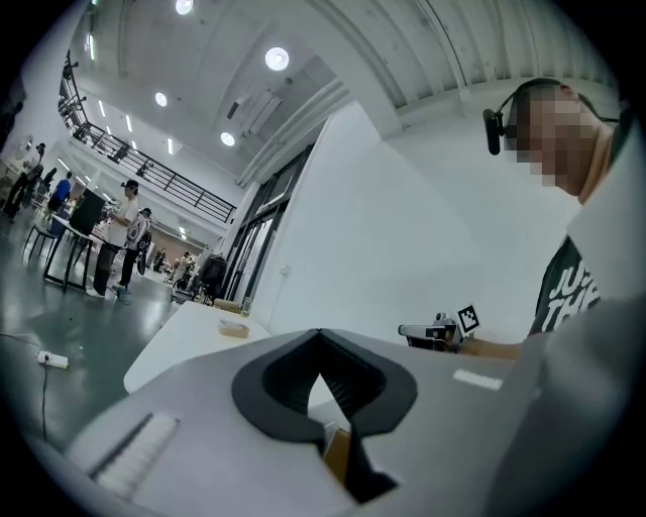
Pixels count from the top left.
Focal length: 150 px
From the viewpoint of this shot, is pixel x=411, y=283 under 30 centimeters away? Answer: no
